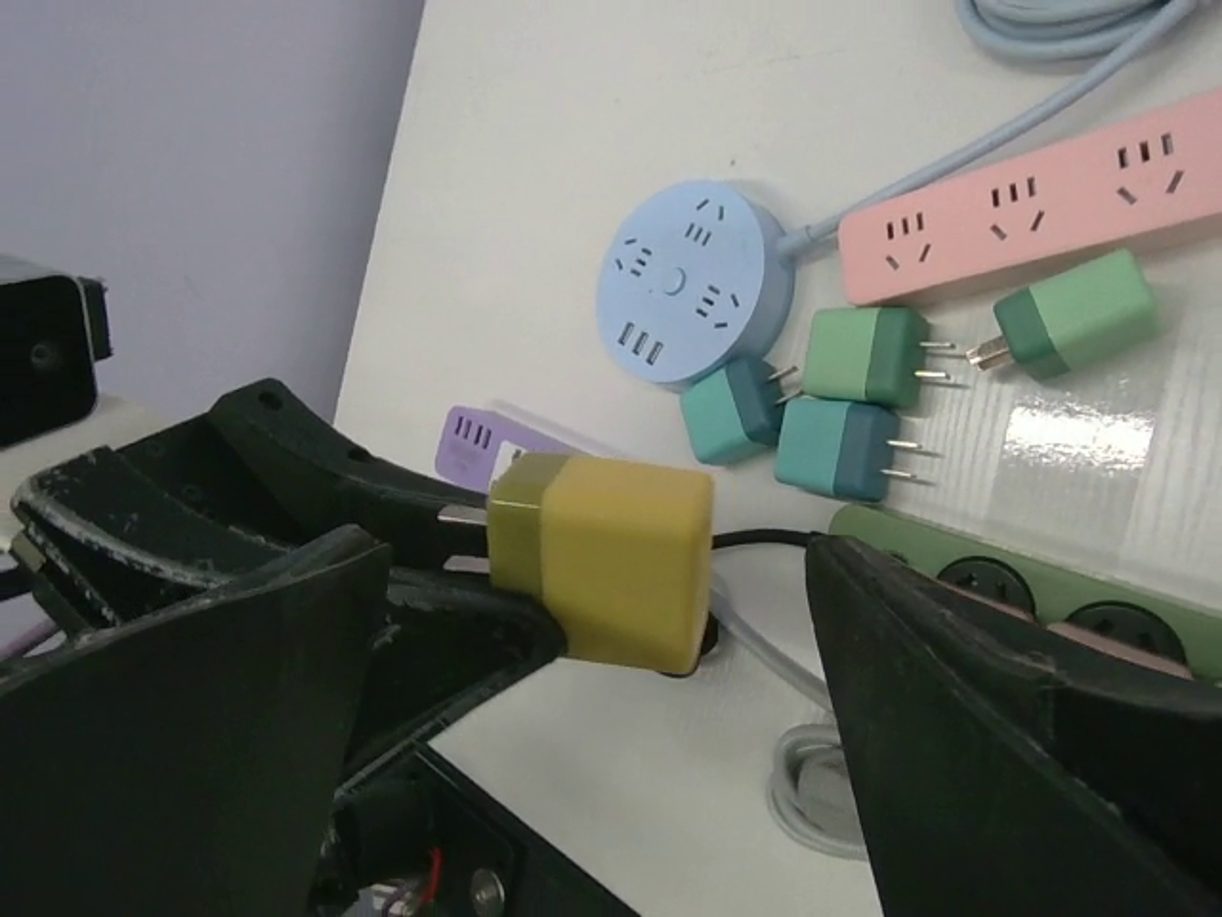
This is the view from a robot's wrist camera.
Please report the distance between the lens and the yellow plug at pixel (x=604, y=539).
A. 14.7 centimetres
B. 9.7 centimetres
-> A
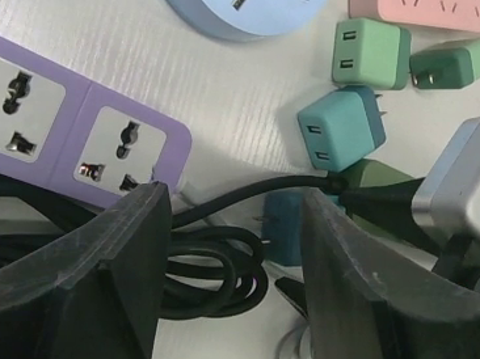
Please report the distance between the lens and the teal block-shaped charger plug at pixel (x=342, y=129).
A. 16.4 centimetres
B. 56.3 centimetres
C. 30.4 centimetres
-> C
